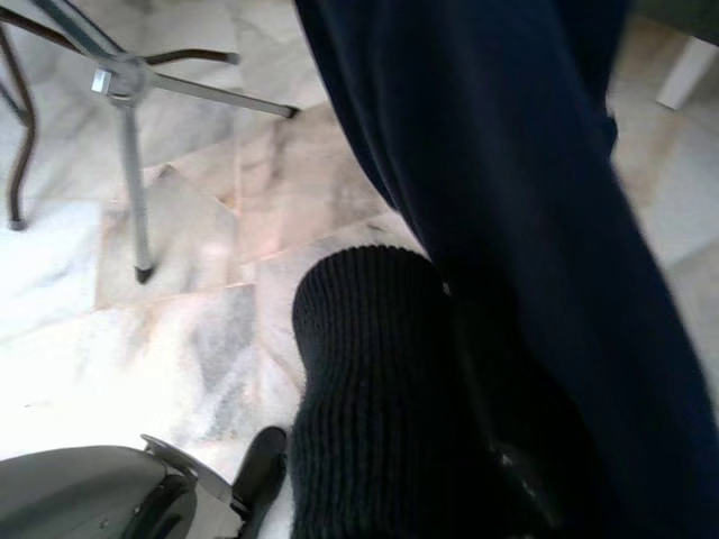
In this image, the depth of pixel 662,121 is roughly 32.4 inches.
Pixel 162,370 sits 31.9 inches from the camera.
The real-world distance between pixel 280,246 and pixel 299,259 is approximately 2.0 inches.
